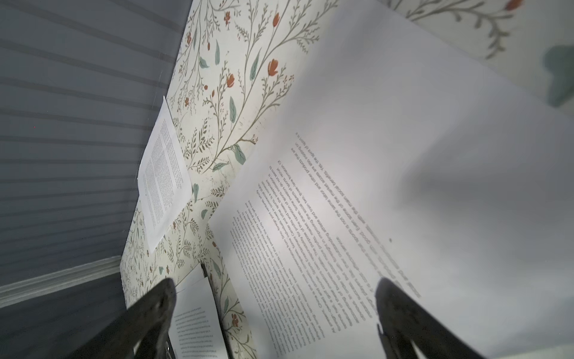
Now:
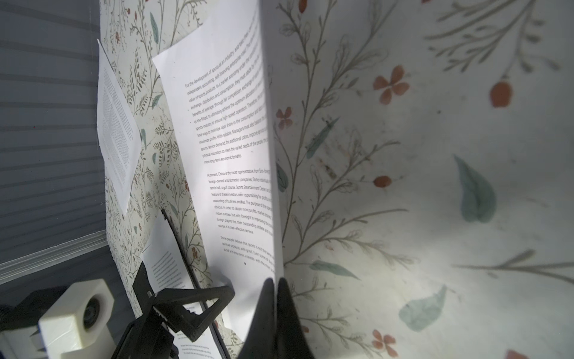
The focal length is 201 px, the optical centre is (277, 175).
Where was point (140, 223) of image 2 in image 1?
[169, 266]
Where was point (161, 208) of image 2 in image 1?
[201, 262]
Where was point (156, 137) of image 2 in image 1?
[210, 197]
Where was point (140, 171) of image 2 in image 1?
[182, 219]
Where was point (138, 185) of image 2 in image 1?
[177, 230]
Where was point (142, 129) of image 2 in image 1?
[195, 184]
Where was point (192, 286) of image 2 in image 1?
[225, 355]
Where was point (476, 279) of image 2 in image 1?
out of view
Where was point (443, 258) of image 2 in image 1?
out of view
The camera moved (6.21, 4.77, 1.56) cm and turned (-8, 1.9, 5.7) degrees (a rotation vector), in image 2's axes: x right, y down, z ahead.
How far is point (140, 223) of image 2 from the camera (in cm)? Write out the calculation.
Match in image 1: (169, 266)
Lens distortion: small
With the camera's turn undone = (169, 266) rotated by (8, -1.9, -5.7) degrees = (174, 245)
Parallax in x = 174 - 140 = 34 px
Pixels from centre = 174 - 277 = -103 px
Depth = (focal length * move right - pixels from centre * move ahead) / parallax = (201 * 6.21 - (-103) * 1.56) / 34 = (1248.21 - (-160.68)) / 34 = 1408.89 / 34 = 41.4 cm
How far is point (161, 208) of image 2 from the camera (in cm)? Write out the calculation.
Match in image 1: (201, 262)
Lens distortion: small
With the camera's turn undone = (201, 262) rotated by (8, -1.9, -5.7) degrees = (205, 238)
Parallax in x = 205 - 161 = 44 px
Pixels from centre = 205 - 277 = -72 px
Depth = (focal length * move right - pixels from centre * move ahead) / parallax = (201 * 6.21 - (-72) * 1.56) / 44 = (1248.21 - (-112.32)) / 44 = 1360.53 / 44 = 30.9 cm
